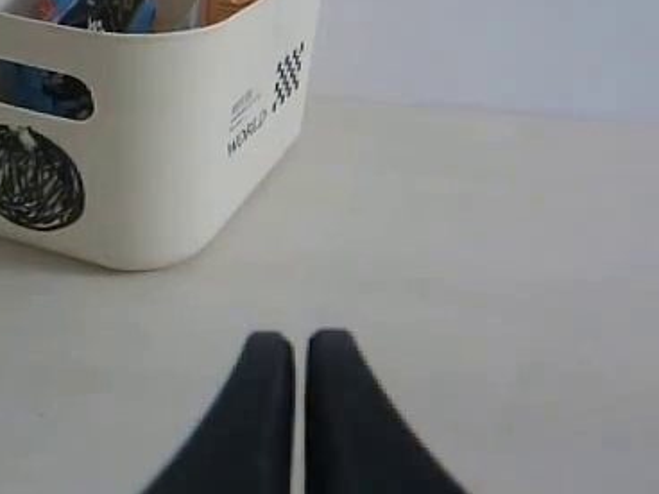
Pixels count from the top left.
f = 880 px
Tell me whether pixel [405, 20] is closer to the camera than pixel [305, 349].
no

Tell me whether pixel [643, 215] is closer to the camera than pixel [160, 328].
no

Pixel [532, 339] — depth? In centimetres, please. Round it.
Depth: 46 cm.

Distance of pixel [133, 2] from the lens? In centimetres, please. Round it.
Depth: 52 cm.

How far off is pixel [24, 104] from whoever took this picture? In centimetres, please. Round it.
The depth is 49 cm.

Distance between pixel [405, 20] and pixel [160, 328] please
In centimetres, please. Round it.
About 32 cm, straight-line.

